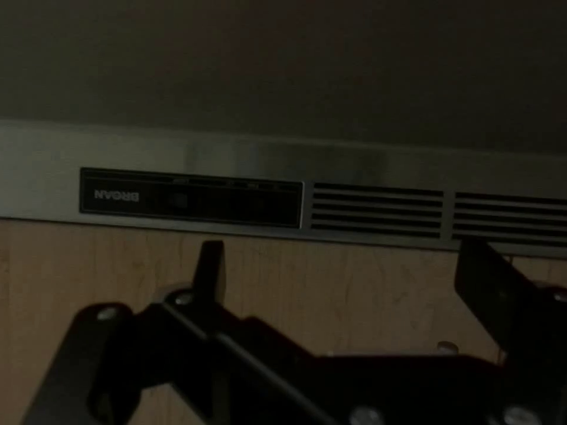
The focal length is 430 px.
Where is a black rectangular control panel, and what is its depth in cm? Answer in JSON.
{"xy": [192, 198], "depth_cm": 27.8}
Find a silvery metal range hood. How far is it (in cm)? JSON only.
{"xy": [5, 159], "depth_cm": 28.0}
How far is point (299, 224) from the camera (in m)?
0.276
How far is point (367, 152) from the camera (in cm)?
26.8
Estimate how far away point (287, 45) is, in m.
0.186
